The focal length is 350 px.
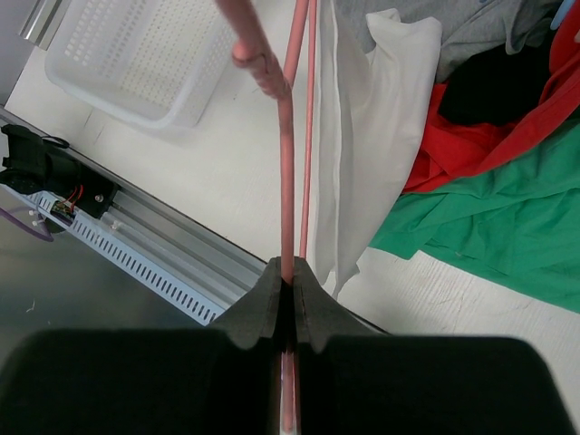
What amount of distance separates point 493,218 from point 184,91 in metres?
0.428

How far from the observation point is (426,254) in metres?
0.467

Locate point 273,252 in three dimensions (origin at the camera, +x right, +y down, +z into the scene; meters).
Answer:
(-0.026, 0.045, 0.522)

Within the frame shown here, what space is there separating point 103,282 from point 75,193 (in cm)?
16.0

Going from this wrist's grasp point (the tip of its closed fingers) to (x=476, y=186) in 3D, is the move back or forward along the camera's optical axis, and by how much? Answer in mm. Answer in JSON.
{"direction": "forward", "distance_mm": 259}

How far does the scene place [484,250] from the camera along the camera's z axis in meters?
0.427

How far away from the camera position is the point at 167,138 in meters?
0.592

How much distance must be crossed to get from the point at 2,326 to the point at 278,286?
765 millimetres

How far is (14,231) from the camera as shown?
0.658 metres

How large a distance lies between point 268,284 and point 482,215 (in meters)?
0.404

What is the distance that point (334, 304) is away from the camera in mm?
93

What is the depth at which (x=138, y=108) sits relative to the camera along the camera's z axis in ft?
1.913

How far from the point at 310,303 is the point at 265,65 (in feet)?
0.194

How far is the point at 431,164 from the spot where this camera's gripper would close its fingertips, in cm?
32.2

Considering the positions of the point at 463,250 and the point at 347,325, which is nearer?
the point at 347,325

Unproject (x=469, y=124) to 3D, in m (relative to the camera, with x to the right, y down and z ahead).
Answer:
(0.203, -0.111, 0.399)

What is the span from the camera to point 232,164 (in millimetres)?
555

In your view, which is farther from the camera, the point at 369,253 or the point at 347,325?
the point at 369,253

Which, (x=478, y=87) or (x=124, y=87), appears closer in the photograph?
(x=478, y=87)

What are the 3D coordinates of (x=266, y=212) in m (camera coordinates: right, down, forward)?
(-0.036, -0.014, 0.531)

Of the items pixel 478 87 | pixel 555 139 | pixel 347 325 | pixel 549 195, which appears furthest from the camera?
pixel 549 195

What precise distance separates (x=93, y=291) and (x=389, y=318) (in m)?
0.482

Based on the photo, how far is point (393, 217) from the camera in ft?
1.478

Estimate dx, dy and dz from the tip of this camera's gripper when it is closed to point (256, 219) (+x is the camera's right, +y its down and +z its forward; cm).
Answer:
(-5.0, -2.1, 38.4)

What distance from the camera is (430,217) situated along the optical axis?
1.436 ft

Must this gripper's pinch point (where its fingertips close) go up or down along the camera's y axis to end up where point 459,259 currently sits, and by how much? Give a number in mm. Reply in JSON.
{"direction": "down", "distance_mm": 30}

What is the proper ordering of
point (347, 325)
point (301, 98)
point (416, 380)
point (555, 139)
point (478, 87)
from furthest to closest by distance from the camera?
point (301, 98), point (478, 87), point (555, 139), point (347, 325), point (416, 380)
